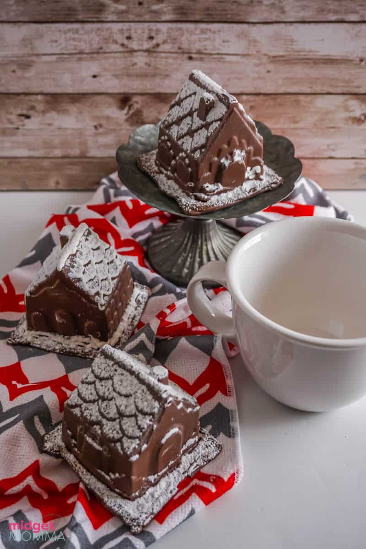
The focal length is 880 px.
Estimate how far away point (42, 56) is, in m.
0.744
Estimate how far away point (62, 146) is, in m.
0.803
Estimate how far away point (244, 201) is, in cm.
65.0
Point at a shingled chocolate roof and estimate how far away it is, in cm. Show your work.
Position in the image: (124, 398)
Opposite edges: (76, 390), (196, 408)
Apparent size = sqrt((196 - 76)^2 + (408 - 390)^2) = 121 px
Physical size ≈ 7.3 cm
Depth = focal length * physical size / apparent size = 880 * 7.3 / 121 = 53.1 cm
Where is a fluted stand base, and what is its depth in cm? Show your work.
Position in the image: (189, 247)
Opposite edges: (149, 260), (239, 233)
Apparent size = sqrt((239 - 149)^2 + (260 - 233)^2) = 94 px
Physical size ≈ 7.6 cm
Depth = focal length * physical size / apparent size = 880 * 7.6 / 94 = 71.1 cm
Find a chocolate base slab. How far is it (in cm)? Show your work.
Position in the image: (152, 495)
Opposite edges: (43, 449), (211, 460)
Apparent size = sqrt((211 - 43)^2 + (460 - 449)^2) = 168 px
Physical size ≈ 10.3 cm
Depth = focal length * physical size / apparent size = 880 * 10.3 / 168 = 54.0 cm
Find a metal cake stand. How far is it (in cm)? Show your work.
Position in the image: (203, 228)
Opposite edges: (147, 243), (302, 169)
Apparent size = sqrt((302 - 147)^2 + (243 - 169)^2) = 172 px
Physical size ≈ 13.8 cm
Depth = focal length * physical size / apparent size = 880 * 13.8 / 172 = 70.6 cm
